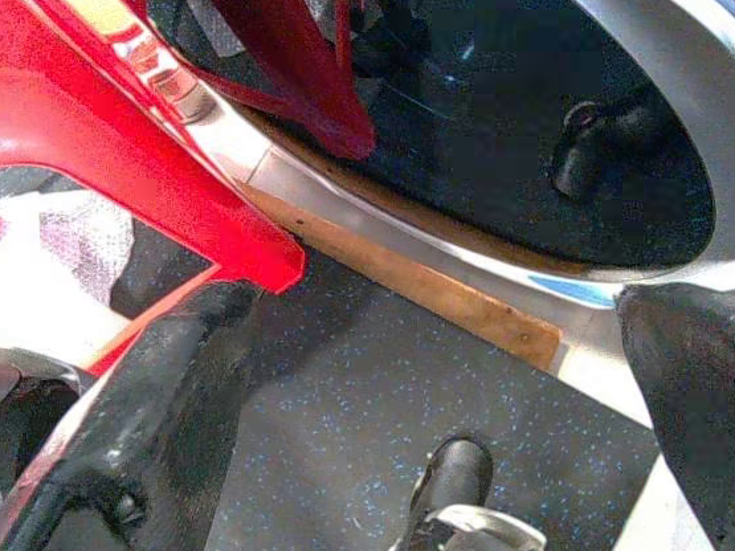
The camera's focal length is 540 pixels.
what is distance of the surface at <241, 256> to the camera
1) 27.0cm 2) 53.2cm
2)
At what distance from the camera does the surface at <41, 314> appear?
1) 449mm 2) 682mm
2)
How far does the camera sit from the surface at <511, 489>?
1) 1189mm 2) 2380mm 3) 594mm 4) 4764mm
3)
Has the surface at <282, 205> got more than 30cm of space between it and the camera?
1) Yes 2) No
1)
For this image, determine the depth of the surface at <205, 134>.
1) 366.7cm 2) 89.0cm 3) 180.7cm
2)
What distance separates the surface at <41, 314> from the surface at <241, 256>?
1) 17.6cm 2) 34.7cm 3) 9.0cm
2)
